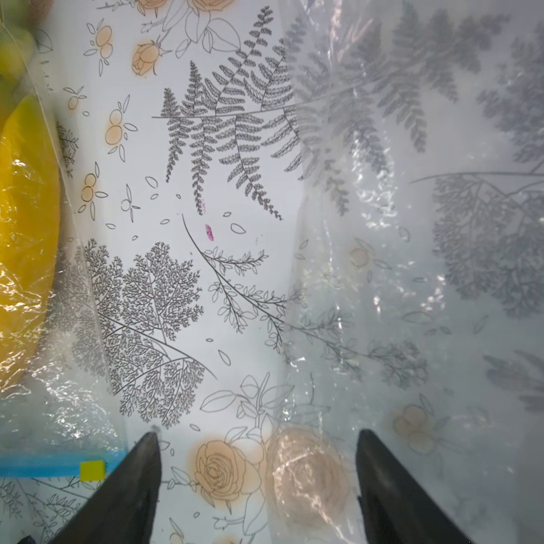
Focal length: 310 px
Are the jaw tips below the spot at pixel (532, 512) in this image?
no
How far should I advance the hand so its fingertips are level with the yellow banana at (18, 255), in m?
0.091 meters
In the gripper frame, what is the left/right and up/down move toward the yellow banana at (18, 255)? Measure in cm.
13.1 centimeters left / 2.1 centimeters up
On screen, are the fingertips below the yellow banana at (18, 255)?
yes
